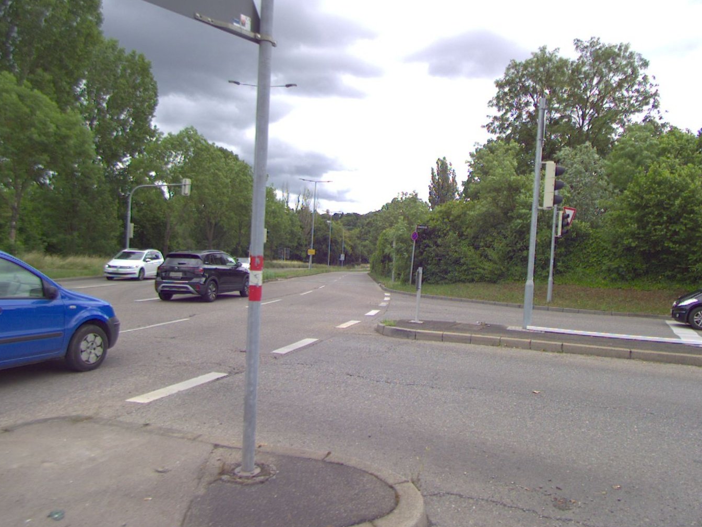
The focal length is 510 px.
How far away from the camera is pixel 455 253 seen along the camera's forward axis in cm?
2305

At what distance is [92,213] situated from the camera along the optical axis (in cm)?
5533

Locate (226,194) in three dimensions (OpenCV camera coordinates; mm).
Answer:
(-12942, -6894, 53851)

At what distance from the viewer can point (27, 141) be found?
80.1ft

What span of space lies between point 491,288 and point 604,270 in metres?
4.27

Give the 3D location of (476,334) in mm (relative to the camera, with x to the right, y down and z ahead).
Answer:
(2191, 1182, 8929)

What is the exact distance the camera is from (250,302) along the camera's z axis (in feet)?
10.0

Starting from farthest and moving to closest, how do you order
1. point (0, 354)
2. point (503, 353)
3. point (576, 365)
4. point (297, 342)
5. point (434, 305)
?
point (434, 305) > point (297, 342) > point (503, 353) > point (576, 365) > point (0, 354)

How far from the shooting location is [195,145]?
4171 centimetres

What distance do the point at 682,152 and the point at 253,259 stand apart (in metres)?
20.7

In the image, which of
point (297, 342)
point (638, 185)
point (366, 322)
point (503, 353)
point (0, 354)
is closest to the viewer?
point (0, 354)

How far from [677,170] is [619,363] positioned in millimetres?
12728

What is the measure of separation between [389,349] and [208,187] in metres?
37.2

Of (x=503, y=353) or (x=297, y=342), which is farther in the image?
(x=297, y=342)

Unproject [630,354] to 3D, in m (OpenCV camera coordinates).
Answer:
(4.37, 1.37, 7.92)

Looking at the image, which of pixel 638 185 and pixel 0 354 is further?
pixel 638 185

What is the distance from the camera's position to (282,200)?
80243 mm

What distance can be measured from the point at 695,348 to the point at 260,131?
26.1 ft

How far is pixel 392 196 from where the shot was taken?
60.2m

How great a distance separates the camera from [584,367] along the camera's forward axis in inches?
280

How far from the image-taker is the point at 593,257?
65.8 feet

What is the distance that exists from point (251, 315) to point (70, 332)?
426cm

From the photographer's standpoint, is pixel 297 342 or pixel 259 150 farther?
pixel 297 342
